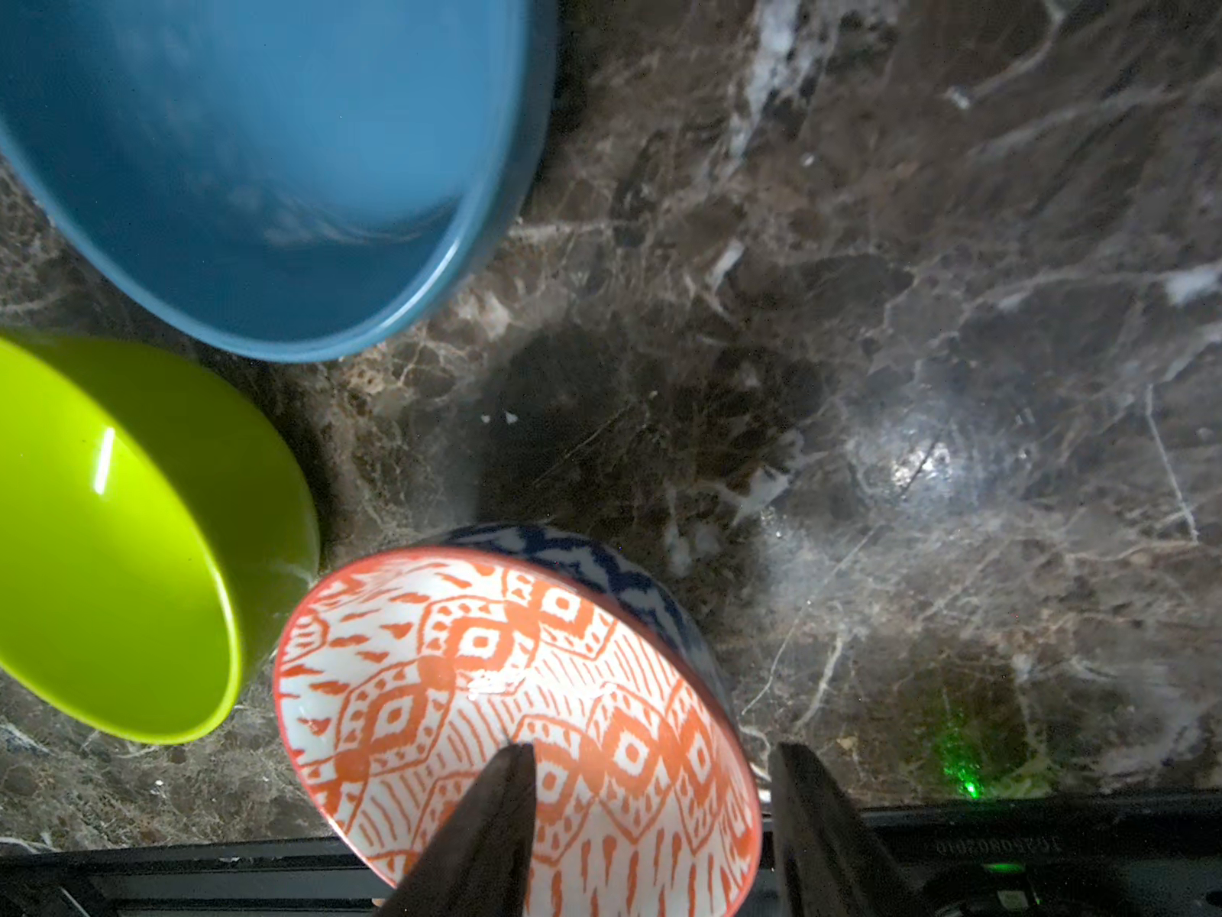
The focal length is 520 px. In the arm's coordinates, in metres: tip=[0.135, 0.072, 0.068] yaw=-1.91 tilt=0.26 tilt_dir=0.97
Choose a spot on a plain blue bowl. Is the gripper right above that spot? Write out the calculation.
Plain blue bowl: at (279, 160)
Going straight down, the gripper lands at: (703, 569)
Offset right in the image ≈ -0.108 m
Offset up in the image ≈ 0.100 m
Image right, in the arm's axes = (cos(yaw), sin(yaw)) = (cos(-1.91), sin(-1.91)) = (-0.333, -0.943)
Image up, in the arm's axes = (-sin(yaw), cos(yaw)) = (0.943, -0.333)
Move = offset right × image right + offset up × image up = -0.108 × (-0.333, -0.943) + 0.100 × (0.943, -0.333) = (0.130, 0.069) m
Target = tip + move = (0.135, 0.072) + (0.130, 0.069) = (0.265, 0.141) m
Distance to move = √(0.130² + 0.069²) = 0.147 m
Lined up (within 0.02 m)? 0.147 ≥ 0.02, so no
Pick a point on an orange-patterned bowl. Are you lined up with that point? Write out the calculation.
Orange-patterned bowl: at (488, 638)
Going straight down, the gripper lands at: (703, 569)
Offset right in the image ≈ -0.064 m
Offset up in the image ≈ -0.025 m
Image right, in the arm's axes = (cos(yaw), sin(yaw)) = (cos(-1.91), sin(-1.91)) = (-0.333, -0.943)
Image up, in the arm's axes = (-sin(yaw), cos(yaw)) = (0.943, -0.333)
Move = offset right × image right + offset up × image up = -0.064 × (-0.333, -0.943) + (-0.025) × (0.943, -0.333) = (-0.002, 0.069) m
Target = tip + move = (0.135, 0.072) + (-0.002, 0.069) = (0.133, 0.141) m
Distance to move = √((-0.002)² + 0.069²) = 0.069 m
Lined up (within 0.02 m)? 0.069 ≥ 0.02, so no
